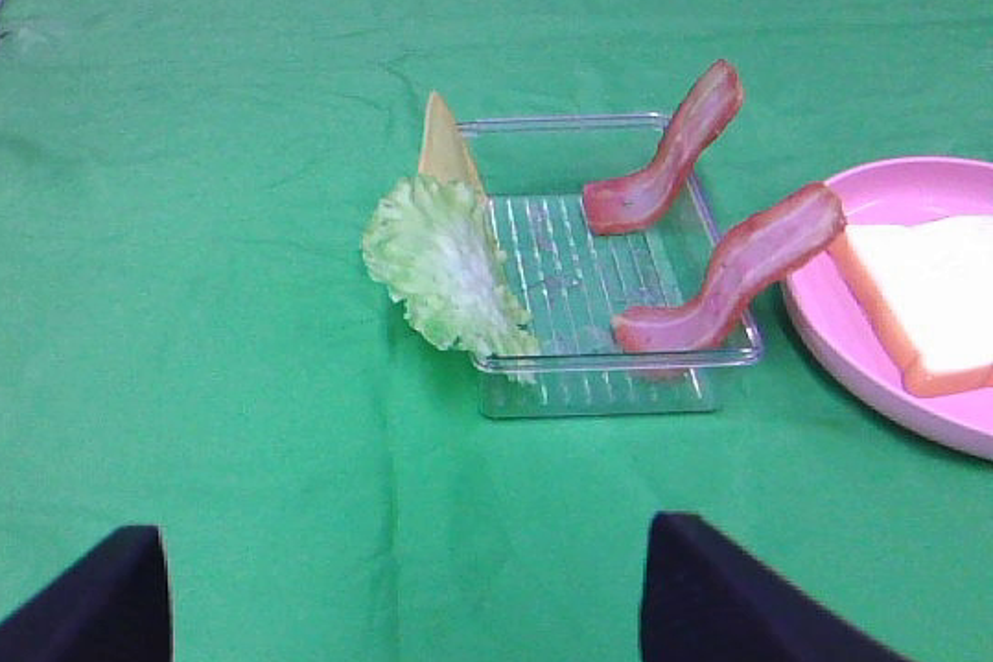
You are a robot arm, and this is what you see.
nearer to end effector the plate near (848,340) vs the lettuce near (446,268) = lettuce
